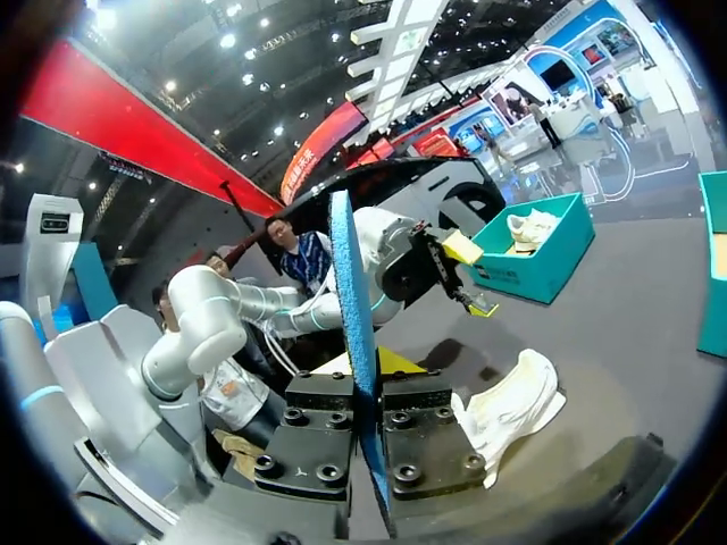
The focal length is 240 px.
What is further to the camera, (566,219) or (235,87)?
(235,87)

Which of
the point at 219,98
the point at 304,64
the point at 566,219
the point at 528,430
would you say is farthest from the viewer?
the point at 304,64

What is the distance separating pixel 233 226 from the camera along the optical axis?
564.3 centimetres

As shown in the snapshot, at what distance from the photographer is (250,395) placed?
44.71 inches

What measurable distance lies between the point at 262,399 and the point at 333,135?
6.25 meters

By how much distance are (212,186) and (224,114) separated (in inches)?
78.05

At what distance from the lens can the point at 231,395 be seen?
1050 mm

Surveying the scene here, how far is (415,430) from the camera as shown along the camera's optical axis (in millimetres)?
65

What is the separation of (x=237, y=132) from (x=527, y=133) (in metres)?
7.52

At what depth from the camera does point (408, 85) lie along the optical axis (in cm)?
604.9

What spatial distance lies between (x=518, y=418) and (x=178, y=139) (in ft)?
20.50

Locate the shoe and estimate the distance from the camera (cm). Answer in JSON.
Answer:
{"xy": [511, 396], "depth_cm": 26.0}

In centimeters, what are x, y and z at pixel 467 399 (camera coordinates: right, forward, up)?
(20.2, 40.6, -28.2)

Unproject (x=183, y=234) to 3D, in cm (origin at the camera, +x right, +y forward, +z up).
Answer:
(-516.5, 523.7, 75.9)

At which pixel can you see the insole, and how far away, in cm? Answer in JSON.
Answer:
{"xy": [345, 285], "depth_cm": 8.8}

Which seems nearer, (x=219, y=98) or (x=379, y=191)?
(x=379, y=191)

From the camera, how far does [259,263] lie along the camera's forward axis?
2.67 m

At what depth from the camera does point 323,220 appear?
112.02 inches

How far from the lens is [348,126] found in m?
5.80
